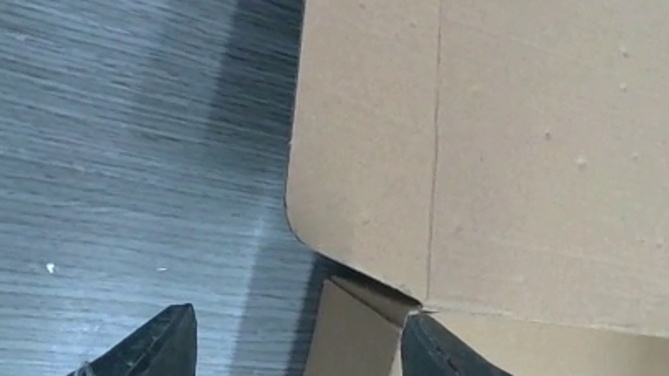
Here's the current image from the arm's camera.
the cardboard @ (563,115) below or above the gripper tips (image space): Above.
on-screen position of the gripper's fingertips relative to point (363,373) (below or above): Above.
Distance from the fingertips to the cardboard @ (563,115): 5.5 inches.
